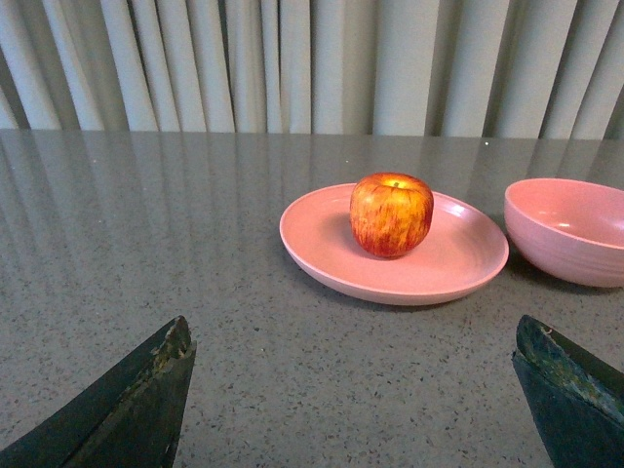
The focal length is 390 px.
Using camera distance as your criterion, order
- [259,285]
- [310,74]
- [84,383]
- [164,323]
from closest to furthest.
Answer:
[84,383] < [164,323] < [259,285] < [310,74]

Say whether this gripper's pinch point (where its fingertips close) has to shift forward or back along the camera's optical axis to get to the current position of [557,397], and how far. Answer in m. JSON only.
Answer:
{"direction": "back", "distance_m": 0.019}

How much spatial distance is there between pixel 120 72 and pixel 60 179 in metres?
0.257

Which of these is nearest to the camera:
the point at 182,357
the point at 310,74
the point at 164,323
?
the point at 182,357

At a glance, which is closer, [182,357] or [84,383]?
[182,357]

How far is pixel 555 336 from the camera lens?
0.287 feet

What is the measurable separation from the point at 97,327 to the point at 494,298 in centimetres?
28.9

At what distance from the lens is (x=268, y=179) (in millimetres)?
512

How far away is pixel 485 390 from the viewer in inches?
8.75

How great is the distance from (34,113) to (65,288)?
57.6 centimetres

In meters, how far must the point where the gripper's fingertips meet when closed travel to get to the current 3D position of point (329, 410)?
0.129

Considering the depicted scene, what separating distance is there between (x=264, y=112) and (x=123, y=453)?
69.3cm

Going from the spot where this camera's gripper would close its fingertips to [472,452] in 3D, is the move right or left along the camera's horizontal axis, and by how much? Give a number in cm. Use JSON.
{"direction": "right", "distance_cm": 7.0}

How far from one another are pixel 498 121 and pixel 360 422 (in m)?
0.688

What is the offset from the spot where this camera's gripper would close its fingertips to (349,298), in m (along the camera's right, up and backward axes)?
(0.020, -0.023, -0.192)

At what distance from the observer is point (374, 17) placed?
0.641m

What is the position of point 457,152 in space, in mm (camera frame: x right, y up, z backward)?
(240, 143, -638)

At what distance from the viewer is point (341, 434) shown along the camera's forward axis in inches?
7.77

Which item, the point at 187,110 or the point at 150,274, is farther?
the point at 187,110

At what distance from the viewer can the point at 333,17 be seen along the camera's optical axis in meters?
0.611

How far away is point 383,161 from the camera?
0.593 m

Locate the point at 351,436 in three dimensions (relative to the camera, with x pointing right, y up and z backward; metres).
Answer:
(0.020, -0.100, -0.197)

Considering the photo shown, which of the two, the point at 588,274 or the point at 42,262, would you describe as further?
the point at 42,262

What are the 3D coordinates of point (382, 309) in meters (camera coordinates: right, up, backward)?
(0.052, -0.051, -0.283)

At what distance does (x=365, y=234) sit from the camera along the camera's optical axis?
318mm

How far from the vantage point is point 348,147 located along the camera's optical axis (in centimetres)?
64.4

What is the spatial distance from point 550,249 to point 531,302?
43 millimetres
